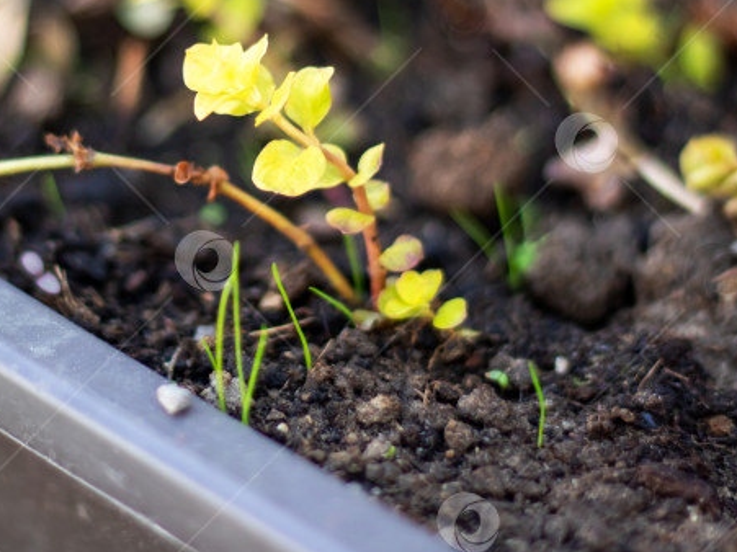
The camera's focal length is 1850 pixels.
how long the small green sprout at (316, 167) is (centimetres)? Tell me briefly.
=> Best guess, 5.1 cm.
